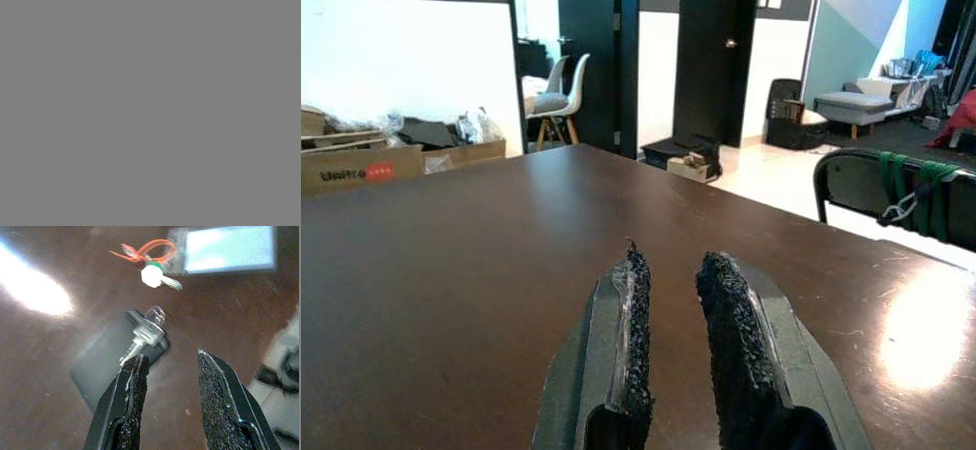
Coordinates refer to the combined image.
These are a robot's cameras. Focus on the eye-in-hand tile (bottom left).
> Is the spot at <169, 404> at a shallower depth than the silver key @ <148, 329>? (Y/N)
Y
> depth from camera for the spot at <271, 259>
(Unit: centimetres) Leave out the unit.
16.2
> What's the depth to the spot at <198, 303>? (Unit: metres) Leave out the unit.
0.181
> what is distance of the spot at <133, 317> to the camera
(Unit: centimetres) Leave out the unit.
20.1
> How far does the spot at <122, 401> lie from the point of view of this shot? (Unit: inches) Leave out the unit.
2.8
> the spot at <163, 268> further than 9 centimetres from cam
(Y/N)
Y
